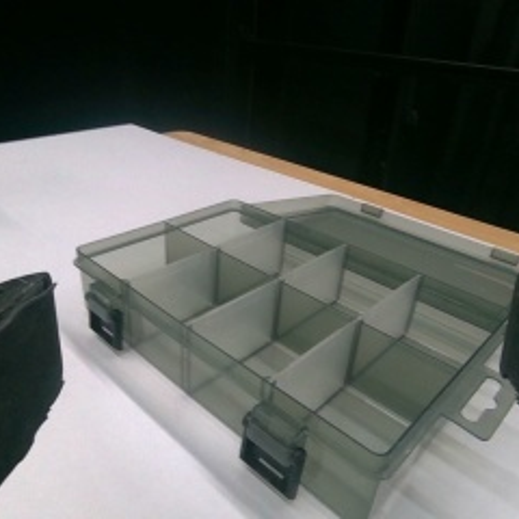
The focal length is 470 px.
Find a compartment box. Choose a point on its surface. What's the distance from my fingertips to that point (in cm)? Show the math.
Where the fingertips would meet: at (273, 295), depth ≈ 11.2 cm
Compartment box: at (316, 316), depth ≈ 23.2 cm
Forward = object depth - fingertip depth = 23.2 - 11.2 = 12.0 cm
Right of the fingertips ≈ 3.1 cm
Down from the fingertips ≈ 1.9 cm
Distance = sqrt(forward^2 + right^2 + down^2) = sqrt(12.0^2 + 3.1^2 + 1.9^2) = 12.5 cm
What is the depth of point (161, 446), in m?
0.197
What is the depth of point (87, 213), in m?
0.402
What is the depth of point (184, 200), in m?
0.439
